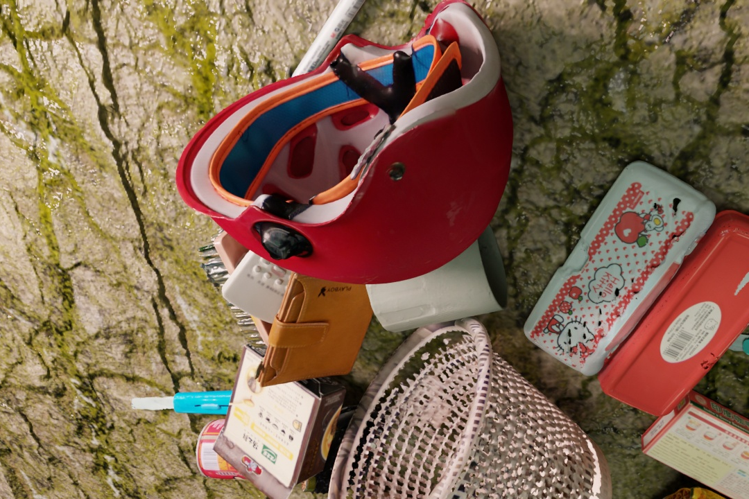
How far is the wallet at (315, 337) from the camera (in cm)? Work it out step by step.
Opposite edges: (268, 332), (367, 331)
True size ~ 9.2 cm
Size in the image = sqrt((367 - 268)**2 + (332 - 331)**2) = 99 px
Focal length ~ 640 px
Depth = focal length * true size / size in the image = 640 * 9.2 / 99 = 59.5 cm
